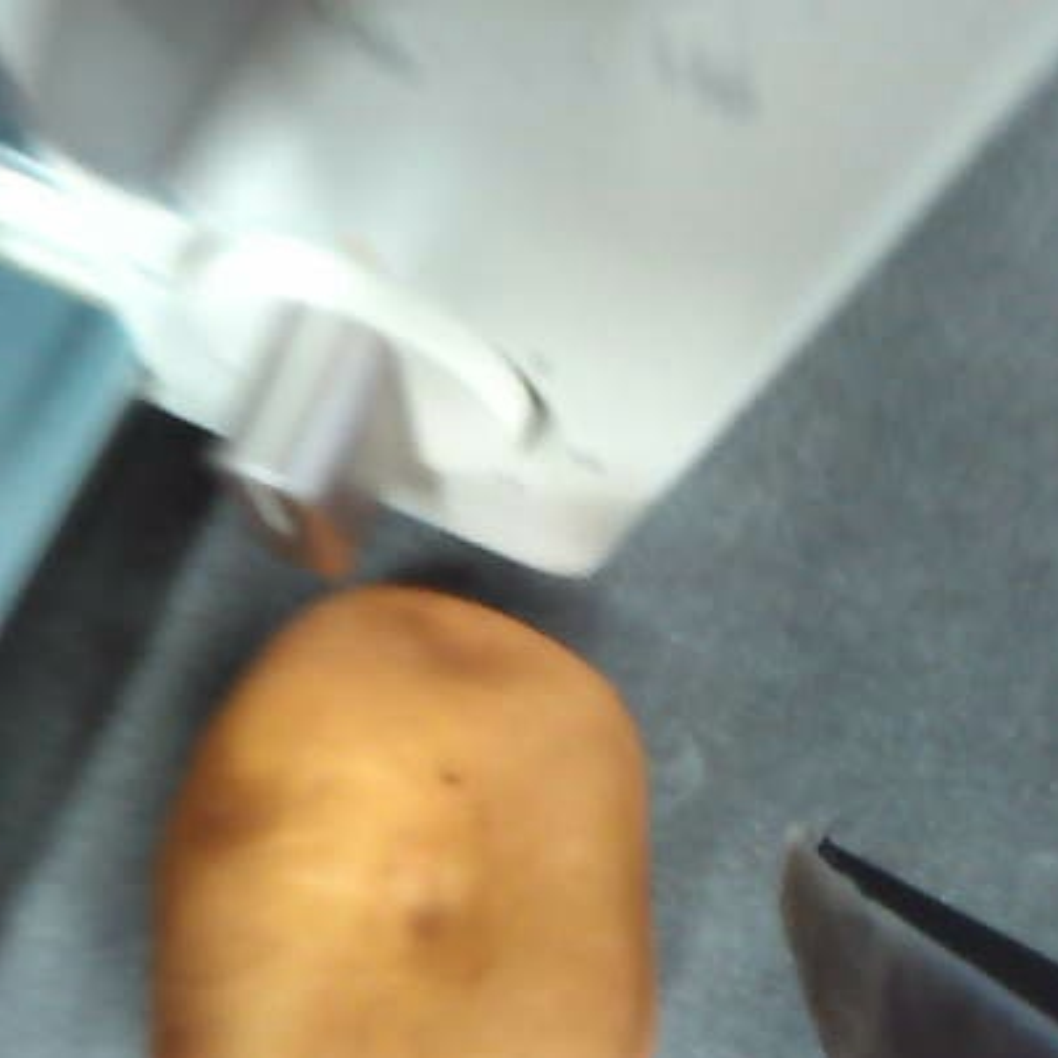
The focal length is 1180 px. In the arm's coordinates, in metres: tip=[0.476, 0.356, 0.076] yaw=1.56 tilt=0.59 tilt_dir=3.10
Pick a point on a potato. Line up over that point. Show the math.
Potato: pixel (403, 922)
Where the gripper would land: (397, 856)
Error right in the picture ≈ 0.000 m
Error up in the picture ≈ -0.007 m
Picture right, in the arm's axes = (cos(yaw), sin(yaw)) = (cos(1.56), sin(1.56)) = (0.011, 1.000)
Picture up, in the arm's axes = (-sin(yaw), cos(yaw)) = (-1.000, 0.011)
Move = error right × picture right + error up × picture up = 0.000 × (0.011, 1.000) + (-0.007) × (-1.000, 0.011) = (0.007, 0.000) m
New position = tip + move = (0.476, 0.356) + (0.007, 0.000) = (0.483, 0.356) m
Length of the move = √(0.007² + 0.000²) = 0.007 m
Lined up before the move (within 0.02 m)? 0.007 < 0.02, so yes
